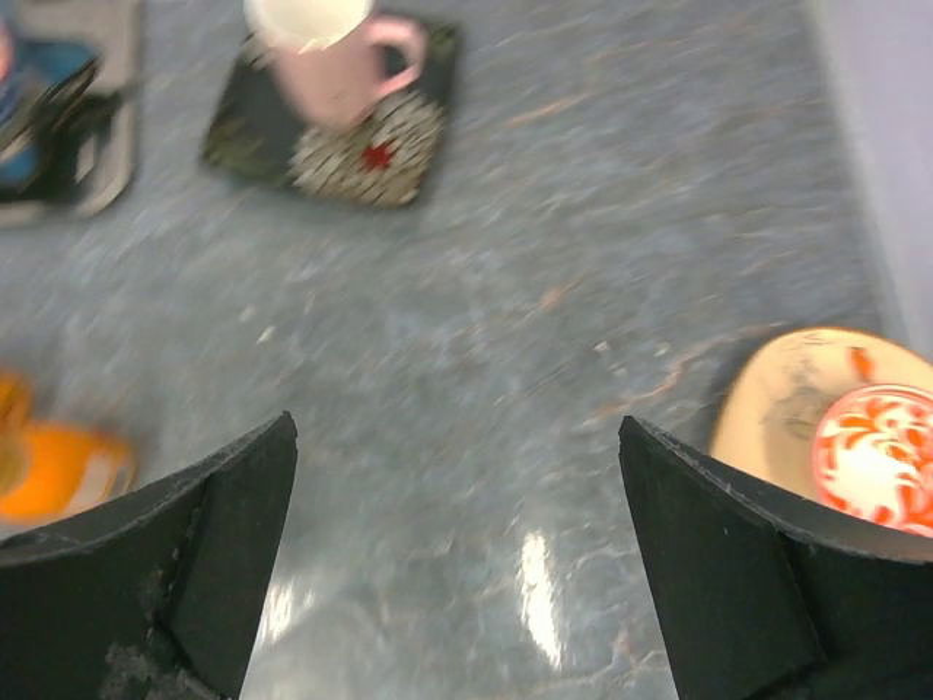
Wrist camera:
Compared with panning right, does panning the camera left carry more or less chance of the red-patterned bowl at (872, 444) blocking the middle of the view?
=> less
To open up the sideways distance to the pink mug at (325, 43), should the arm shift right or left as seen by the wrist camera?
=> right
